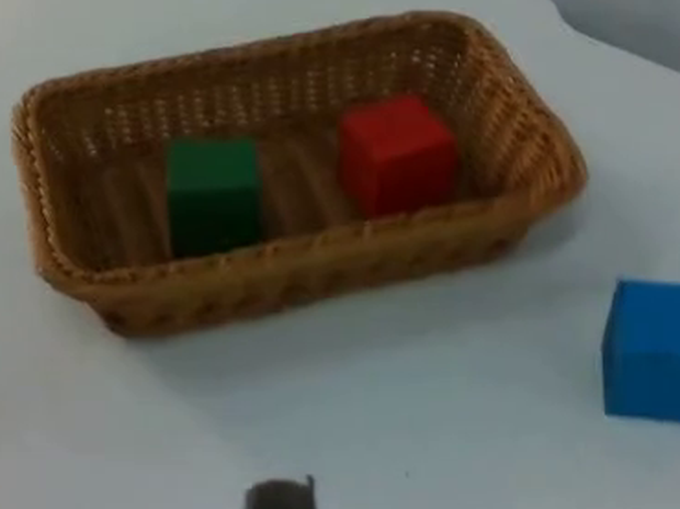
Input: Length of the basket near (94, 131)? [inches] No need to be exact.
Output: It's 11in long.
